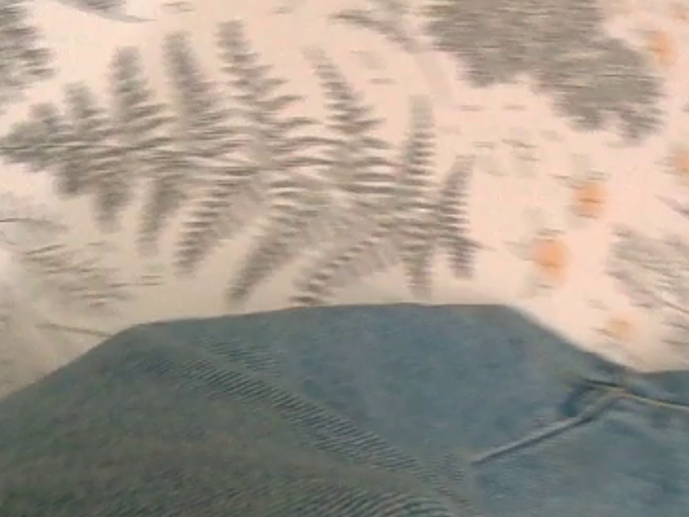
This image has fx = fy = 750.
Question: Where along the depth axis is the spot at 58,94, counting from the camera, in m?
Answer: 0.237 m.

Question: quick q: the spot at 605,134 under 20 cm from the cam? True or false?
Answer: False.

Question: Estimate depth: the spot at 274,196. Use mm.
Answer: It's about 253 mm away.

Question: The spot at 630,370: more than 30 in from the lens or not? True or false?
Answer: False.

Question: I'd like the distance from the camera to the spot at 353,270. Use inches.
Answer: 10.0 in from the camera.

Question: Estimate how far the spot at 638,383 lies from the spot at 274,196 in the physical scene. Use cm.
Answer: Straight line: 15.2 cm.

